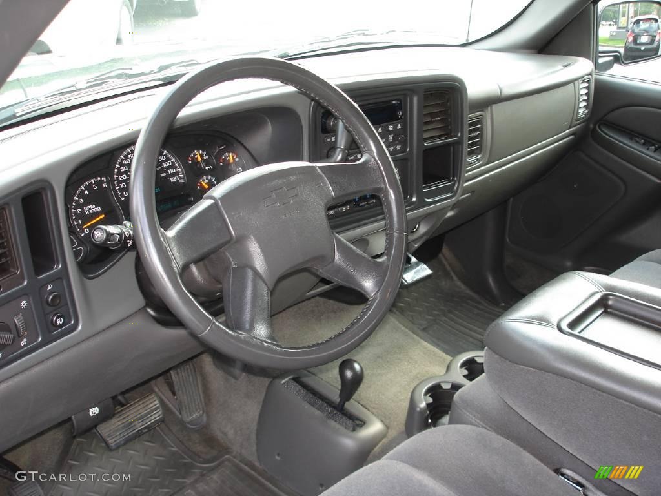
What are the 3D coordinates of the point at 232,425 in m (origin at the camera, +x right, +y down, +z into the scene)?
(-0.31, 0.55, 2.07)

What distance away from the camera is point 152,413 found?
2.01 m

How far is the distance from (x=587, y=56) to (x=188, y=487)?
7.39ft

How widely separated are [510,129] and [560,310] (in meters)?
1.12

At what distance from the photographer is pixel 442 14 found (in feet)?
8.44

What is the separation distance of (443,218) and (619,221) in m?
0.99

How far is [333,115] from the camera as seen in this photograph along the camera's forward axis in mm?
1637

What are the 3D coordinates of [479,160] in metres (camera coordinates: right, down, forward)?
(0.49, -0.29, 2.19)

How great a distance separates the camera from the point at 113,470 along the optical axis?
190cm

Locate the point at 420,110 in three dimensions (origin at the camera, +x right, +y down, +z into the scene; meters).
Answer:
(0.25, -0.38, 1.84)

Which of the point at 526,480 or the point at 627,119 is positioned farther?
the point at 627,119

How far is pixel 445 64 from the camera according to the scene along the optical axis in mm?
2197

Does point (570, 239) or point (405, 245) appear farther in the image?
point (570, 239)

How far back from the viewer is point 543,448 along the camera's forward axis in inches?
48.3

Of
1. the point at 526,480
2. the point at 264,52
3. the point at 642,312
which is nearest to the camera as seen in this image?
the point at 526,480

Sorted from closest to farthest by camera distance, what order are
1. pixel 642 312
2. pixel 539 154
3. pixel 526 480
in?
pixel 526 480 → pixel 642 312 → pixel 539 154

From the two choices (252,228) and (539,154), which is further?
(539,154)

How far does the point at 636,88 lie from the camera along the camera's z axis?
2586 millimetres

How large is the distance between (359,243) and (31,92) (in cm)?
90

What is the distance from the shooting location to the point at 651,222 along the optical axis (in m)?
2.66

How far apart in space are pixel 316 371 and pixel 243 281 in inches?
38.2

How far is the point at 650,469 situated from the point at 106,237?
3.24ft

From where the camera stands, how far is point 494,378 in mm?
1300
